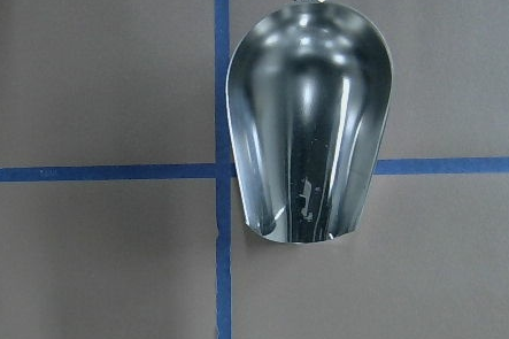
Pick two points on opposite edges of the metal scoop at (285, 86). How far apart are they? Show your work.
Physical span ≈ 9.6 cm
Endpoints: (225, 86), (391, 86)
Span in the image = 391 - 225 = 166 px
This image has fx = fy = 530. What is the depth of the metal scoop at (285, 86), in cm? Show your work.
Distance from the camera = focal length · physical span / span in the image = 530 · 9.6 / 166 = 30.7 cm
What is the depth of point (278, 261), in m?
0.356
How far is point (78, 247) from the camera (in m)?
0.371
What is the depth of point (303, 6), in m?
0.307
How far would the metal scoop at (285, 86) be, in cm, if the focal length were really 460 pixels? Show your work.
Distance from the camera = focal length · physical span / span in the image = 460 · 9.6 / 166 = 26.6 cm
